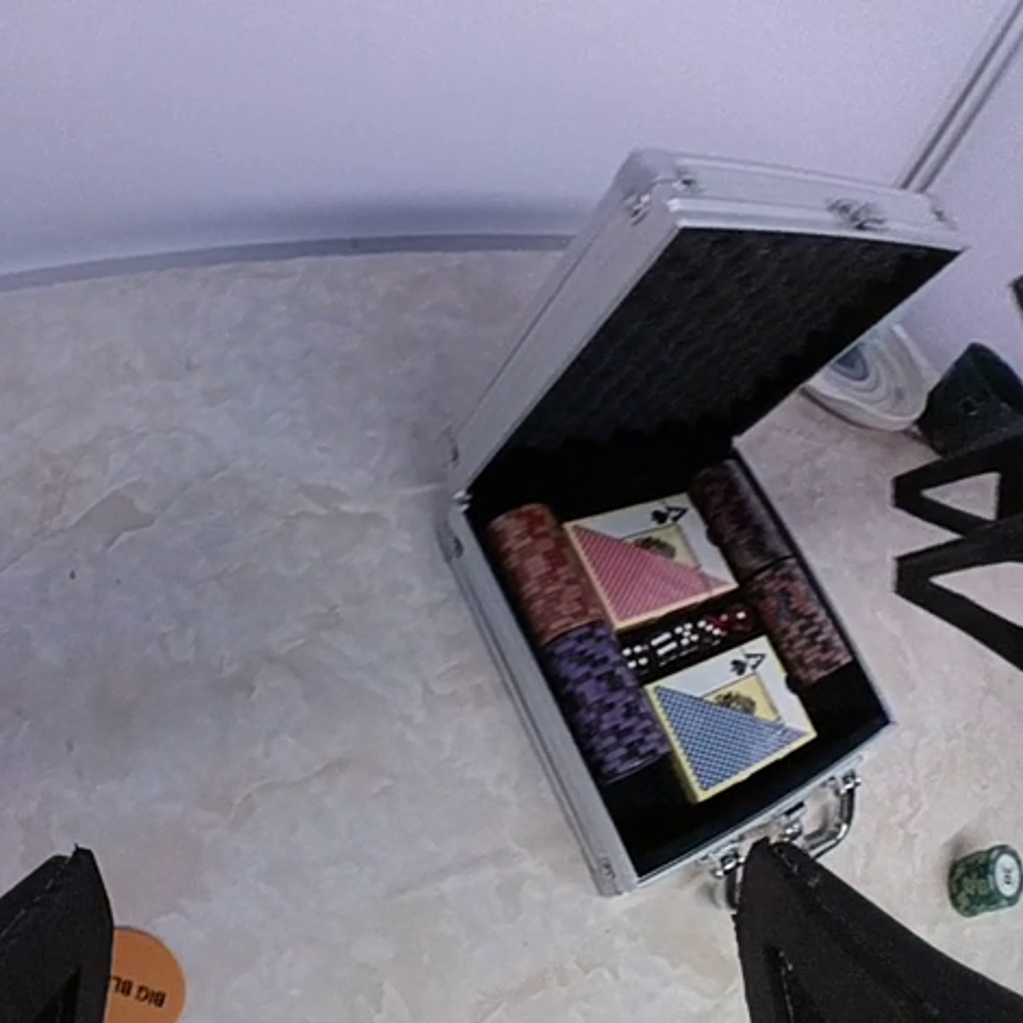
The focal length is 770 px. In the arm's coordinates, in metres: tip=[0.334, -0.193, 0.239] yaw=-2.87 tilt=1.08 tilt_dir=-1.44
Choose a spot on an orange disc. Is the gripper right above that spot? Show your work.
Orange disc: pixel (144, 1004)
Where the gripper would land: (285, 960)
Offset right in the image ≈ -0.056 m
Offset up in the image ≈ -0.024 m
Image right, in the arm's axes = (cos(yaw), sin(yaw)) = (cos(-2.87), sin(-2.87)) = (-0.963, -0.268)
Image up, in the arm's axes = (-sin(yaw), cos(yaw)) = (0.268, -0.963)
Move = offset right × image right + offset up × image up = -0.056 × (-0.963, -0.268) + (-0.024) × (0.268, -0.963) = (0.047, 0.038) m
Goal = tip + move = (0.334, -0.193) + (0.047, 0.038) = (0.381, -0.155) m
Length of the move = √(0.047² + 0.038²) = 0.060 m
Lined up (within 0.02 m)? 0.060 ≥ 0.02, so no
